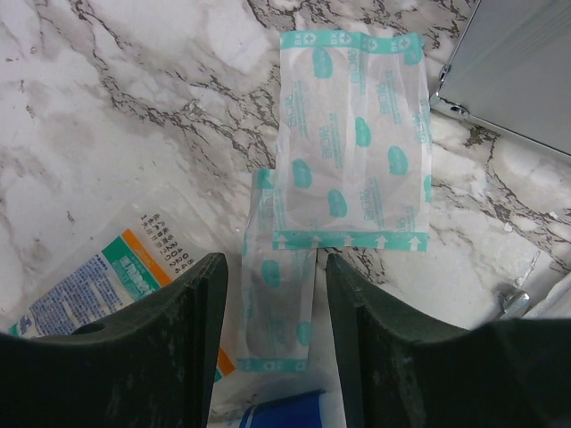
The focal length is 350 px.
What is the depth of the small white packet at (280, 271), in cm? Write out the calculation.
Actual size ≈ 3.2 cm
Edge pixels: (241, 269), (314, 273)
Apparent size = sqrt((314 - 241)^2 + (273 - 269)^2) = 73 px
Distance = focal length * actual size / apparent size = 350 * 3.2 / 73 = 15.3 cm
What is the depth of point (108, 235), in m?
0.165
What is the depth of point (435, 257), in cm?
14.7
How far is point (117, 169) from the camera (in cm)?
16.3
